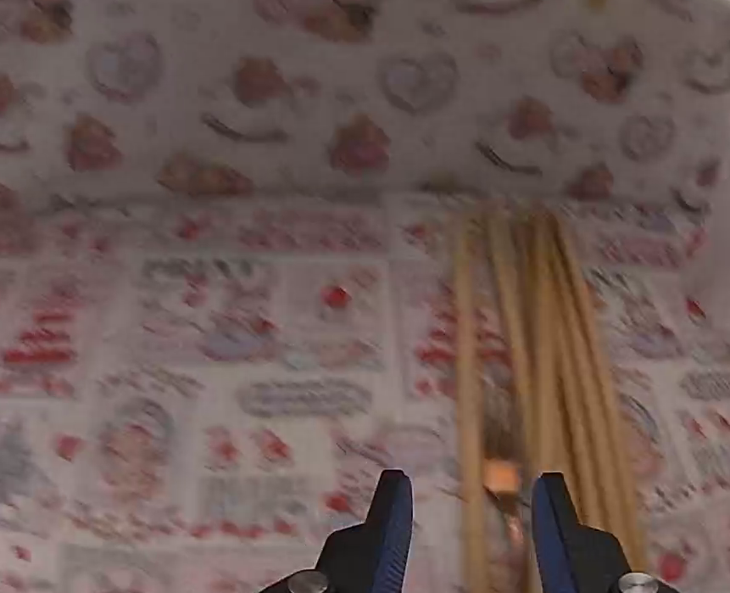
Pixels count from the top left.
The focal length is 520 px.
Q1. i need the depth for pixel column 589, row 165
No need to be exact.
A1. Approximately 10 inches.

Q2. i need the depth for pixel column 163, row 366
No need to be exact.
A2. Approximately 7 inches.

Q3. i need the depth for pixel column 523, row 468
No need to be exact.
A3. Approximately 6 inches.

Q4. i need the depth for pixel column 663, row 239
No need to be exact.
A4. Approximately 10 inches.

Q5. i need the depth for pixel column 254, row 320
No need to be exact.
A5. Approximately 8 inches.

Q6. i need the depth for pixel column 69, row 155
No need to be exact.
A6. Approximately 9 inches.

